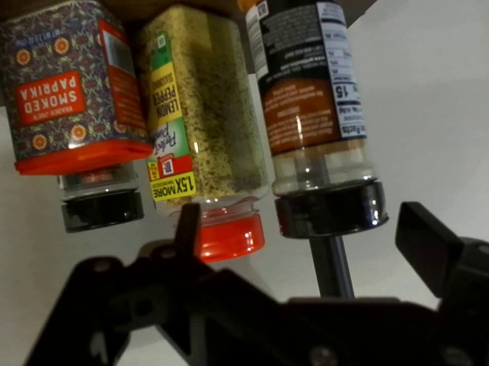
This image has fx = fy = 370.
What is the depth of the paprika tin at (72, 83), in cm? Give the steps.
Physical span ≈ 6.7 cm
Endpoints: (4, 96), (133, 73)
Apparent span = √((133 − 4)² + (96 − 73)²) = 131 px
Distance from the camera = focal length × physical span ÷ apparent span = 370 × 6.7 ÷ 131 = 18.9 cm
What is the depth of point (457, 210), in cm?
51.2
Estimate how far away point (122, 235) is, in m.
0.442
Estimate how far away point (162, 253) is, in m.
0.114
